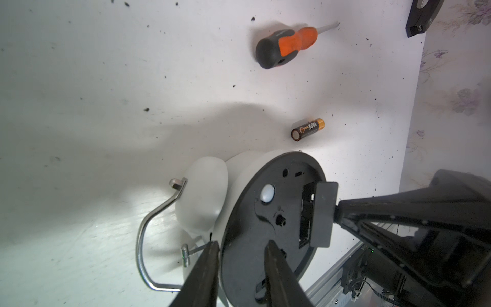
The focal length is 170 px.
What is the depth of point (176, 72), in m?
0.12
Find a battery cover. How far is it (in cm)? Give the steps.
Location: (322, 213)
Endpoints: (319, 247), (327, 182)
Size in pixels = sqrt((327 - 319)^2 + (247 - 182)^2) = 65 px
True size ≈ 5.4 cm
Depth = focal length * true size / size in pixels = 170 * 5.4 / 65 = 14.1 cm
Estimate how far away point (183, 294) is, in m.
0.06
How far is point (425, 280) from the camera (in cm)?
11.4
